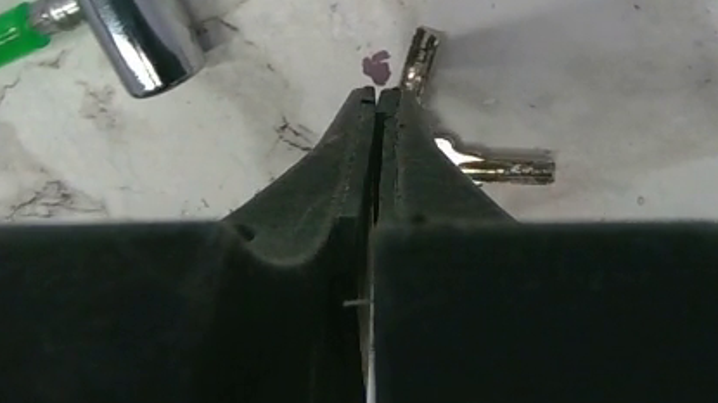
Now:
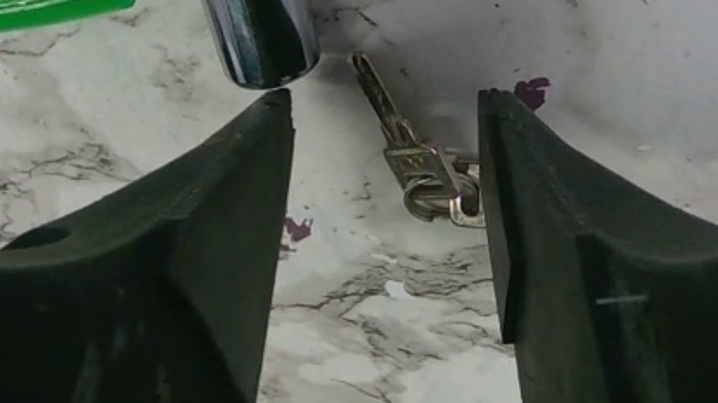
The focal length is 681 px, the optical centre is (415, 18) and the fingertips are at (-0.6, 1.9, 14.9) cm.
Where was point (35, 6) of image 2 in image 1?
out of view
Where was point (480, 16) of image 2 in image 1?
[314, 4]
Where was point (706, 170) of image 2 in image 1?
[552, 113]
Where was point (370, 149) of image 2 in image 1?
[266, 144]
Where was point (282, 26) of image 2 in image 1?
[151, 38]
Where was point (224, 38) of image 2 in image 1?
[114, 59]
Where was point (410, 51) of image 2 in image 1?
[270, 47]
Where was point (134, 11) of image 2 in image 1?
[52, 53]
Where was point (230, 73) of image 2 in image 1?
[129, 89]
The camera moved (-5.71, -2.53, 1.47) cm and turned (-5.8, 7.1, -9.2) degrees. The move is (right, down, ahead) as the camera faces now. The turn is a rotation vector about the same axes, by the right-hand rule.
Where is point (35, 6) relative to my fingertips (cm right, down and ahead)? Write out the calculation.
Same point in image 1: out of view, so can't triangulate
Depth by eye ≈ 14.0 cm
Right of the camera = (x − centre x) × depth / focal length = (35 − 415) × 14.0 / 681 = -7.8 cm
Down from the camera = (y − centre y) × depth / focal length = (6 − 18) × 14.0 / 681 = -0.2 cm
From the fingertips = (right, down, depth) − fingertips = (-7.8, -0.2, 14.0) − (-0.6, 1.9, 14.9) = (-7.2, -2.1, -0.9) cm
Between the fingers? no
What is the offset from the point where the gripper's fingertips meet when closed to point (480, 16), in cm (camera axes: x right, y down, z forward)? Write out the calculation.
Same point in image 1: (314, 4)
Lens distortion: small
With the camera's turn undone = (314, 4) rotated by (5.8, -7.1, 9.2) degrees = (234, -90)
Shift in x = 234 − 480 = -246 px
Pixels from centre = 234 − 415 = -181 px
Depth = (focal length × move right − pixels from centre × move ahead) / shift = (681 × (-5.71) − (-181) × 1.47) / (-246) = (-3888.51 − (-266.07)) / (-246) = -3622.44 / (-246) = 14.7 cm
Right of the camera = (x − centre x) × depth / focal length = (480 − 415) × 14.7 / 681 = 1.4 cm
Down from the camera = (y − centre y) × depth / focal length = (16 − 18) × 14.7 / 681 = 0.0 cm
From the fingertips = (right, down, depth) − fingertips = (1.4, 0.0, 14.7) − (-0.6, 1.9, 14.9) = (2.0, -1.9, -0.2) cm
Between the fingers? maybe
